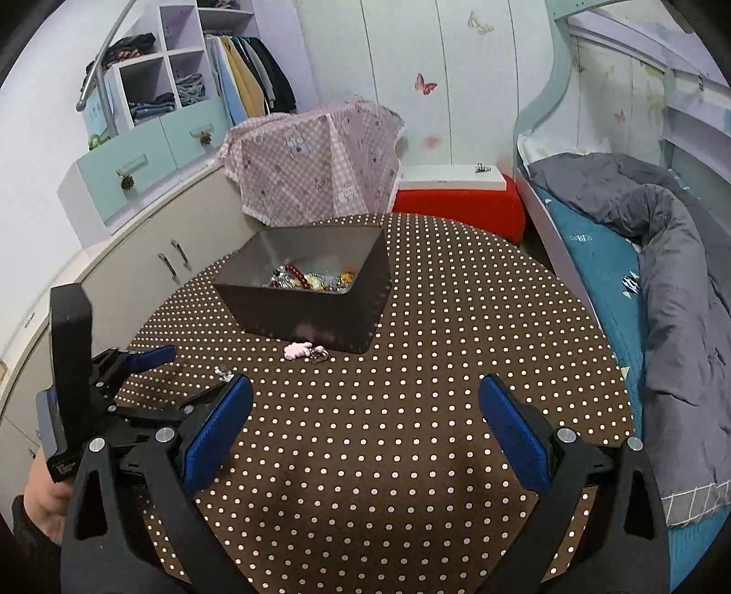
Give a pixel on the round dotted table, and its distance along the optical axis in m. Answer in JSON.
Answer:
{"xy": [434, 411], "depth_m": 0.182}

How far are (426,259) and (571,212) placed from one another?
94.9 cm

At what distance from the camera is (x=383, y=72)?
1173 mm

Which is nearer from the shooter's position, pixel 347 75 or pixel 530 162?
pixel 530 162

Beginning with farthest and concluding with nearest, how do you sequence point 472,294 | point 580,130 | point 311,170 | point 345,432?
1. point 580,130
2. point 311,170
3. point 472,294
4. point 345,432

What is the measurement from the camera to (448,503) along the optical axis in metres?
0.13

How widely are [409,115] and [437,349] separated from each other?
60.94 inches

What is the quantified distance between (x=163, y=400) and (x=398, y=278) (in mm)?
280

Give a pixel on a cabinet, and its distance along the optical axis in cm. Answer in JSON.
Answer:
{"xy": [151, 270], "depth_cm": 68.1}

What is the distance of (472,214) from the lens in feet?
4.26

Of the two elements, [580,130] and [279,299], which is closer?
[279,299]

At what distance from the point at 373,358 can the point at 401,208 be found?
1267 mm

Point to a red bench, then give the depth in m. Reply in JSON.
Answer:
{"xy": [457, 206], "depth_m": 1.292}

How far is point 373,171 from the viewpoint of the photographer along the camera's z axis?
3.781 ft

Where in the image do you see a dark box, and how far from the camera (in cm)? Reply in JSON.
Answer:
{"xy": [311, 293], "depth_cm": 19.5}

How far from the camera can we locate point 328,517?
0.446ft

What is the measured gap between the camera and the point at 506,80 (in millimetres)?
1018

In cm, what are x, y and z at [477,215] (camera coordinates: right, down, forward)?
(56.4, -41.5, 129.5)

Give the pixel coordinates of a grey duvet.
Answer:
(663, 283)

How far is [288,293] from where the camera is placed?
20.4 cm

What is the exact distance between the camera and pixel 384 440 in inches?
6.80

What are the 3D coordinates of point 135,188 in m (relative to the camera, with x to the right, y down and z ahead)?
(-0.758, -0.364, 0.645)

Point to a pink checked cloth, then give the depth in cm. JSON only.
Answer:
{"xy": [315, 165], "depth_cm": 92.0}
